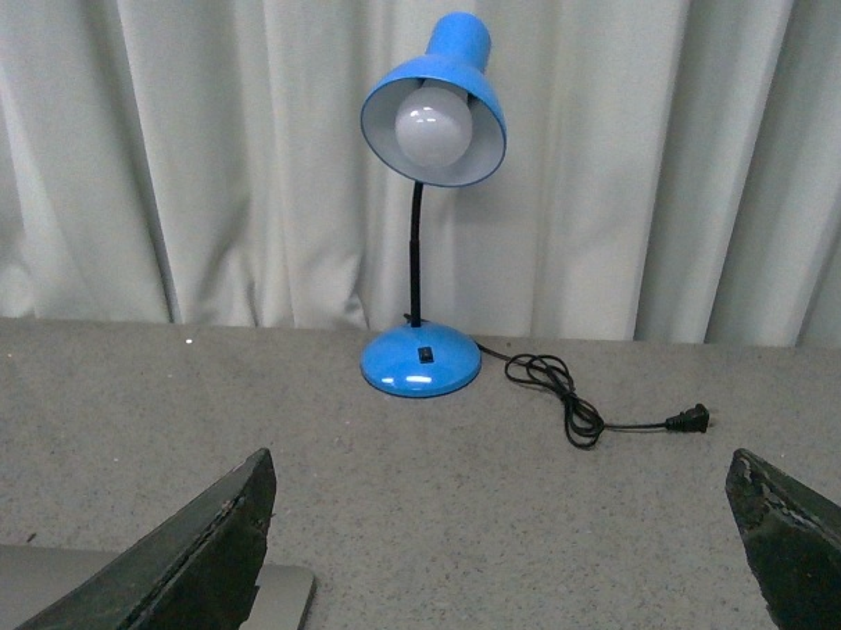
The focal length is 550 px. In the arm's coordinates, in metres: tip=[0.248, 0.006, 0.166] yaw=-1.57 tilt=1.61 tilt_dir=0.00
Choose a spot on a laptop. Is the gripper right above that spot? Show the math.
Laptop: pixel (271, 611)
Spot straight below the gripper: below the picture
Error right in the picture ≈ -0.134 m
Error up in the picture ≈ 0.164 m
Picture right, in the arm's axes = (cos(yaw), sin(yaw)) = (cos(-1.57), sin(-1.57)) = (0.001, -1.000)
Picture up, in the arm's axes = (-sin(yaw), cos(yaw)) = (1.000, 0.001)
Move = error right · picture right + error up · picture up = -0.134 · (0.001, -1.000) + 0.164 · (1.000, 0.001) = (0.164, 0.134) m
Target = tip + move = (0.248, 0.006) + (0.164, 0.134) = (0.412, 0.140) m
Distance to move = √(0.164² + 0.134²) = 0.212 m
Lined up (within 0.02 m)? 0.212 ≥ 0.02, so no
